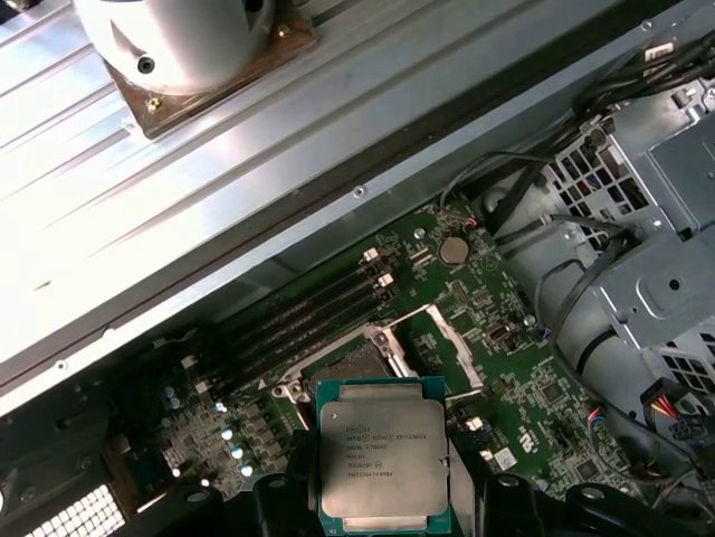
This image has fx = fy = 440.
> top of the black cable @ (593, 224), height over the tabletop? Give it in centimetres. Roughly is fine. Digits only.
5
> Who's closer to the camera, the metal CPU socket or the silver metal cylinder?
metal CPU socket
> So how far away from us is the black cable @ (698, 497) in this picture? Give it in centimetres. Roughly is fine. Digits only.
30
